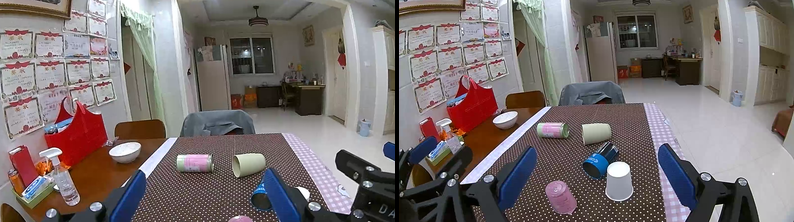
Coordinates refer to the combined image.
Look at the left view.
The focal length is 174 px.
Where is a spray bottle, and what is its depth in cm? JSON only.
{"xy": [63, 180], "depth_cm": 42.4}
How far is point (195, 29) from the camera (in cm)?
391.0
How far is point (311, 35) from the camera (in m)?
3.49
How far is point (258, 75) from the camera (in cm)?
488.9
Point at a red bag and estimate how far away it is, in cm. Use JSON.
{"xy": [76, 135], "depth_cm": 77.6}
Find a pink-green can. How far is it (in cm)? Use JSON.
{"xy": [194, 162], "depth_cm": 61.1}
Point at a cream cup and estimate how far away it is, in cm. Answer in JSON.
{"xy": [248, 164], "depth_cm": 54.9}
